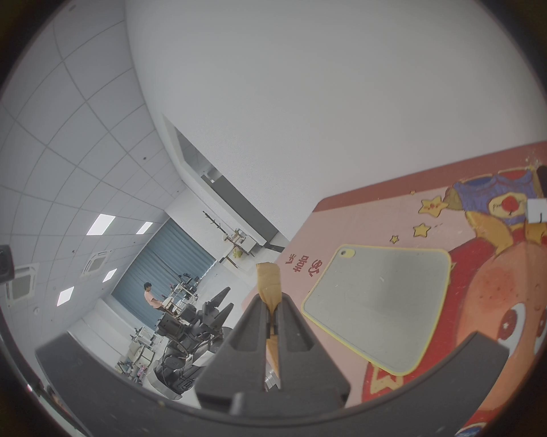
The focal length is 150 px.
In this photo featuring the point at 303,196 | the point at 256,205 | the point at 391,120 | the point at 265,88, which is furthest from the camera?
the point at 256,205

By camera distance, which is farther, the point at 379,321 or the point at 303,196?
the point at 303,196

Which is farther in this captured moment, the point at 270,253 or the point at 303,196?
the point at 270,253

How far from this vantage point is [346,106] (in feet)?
1.065

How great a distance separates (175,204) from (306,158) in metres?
5.247

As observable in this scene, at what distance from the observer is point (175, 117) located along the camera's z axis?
103.2 centimetres

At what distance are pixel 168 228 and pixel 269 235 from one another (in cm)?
449.9

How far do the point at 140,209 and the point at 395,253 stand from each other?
4665mm

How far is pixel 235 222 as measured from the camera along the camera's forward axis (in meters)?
3.043

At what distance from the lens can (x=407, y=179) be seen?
32.5 cm

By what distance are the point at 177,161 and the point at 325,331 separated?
3.368m

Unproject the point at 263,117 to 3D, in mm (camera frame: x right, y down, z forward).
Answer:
(-39, -416, 533)

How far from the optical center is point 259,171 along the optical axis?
911 mm

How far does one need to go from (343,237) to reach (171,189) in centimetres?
483.6

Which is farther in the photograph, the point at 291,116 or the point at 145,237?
the point at 145,237

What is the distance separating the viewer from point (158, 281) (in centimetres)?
463.4

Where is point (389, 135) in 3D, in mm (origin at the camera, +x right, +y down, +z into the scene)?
(314, -223, 303)

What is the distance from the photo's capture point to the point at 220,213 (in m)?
3.480

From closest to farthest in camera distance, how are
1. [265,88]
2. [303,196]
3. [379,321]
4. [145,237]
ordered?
[379,321] < [265,88] < [303,196] < [145,237]

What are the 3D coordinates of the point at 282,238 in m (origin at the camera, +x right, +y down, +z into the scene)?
(0.173, 0.397, 2.819)

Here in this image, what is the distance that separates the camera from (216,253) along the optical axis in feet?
16.121

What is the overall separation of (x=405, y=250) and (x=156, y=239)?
6713mm

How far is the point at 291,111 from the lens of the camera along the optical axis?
1.455 feet
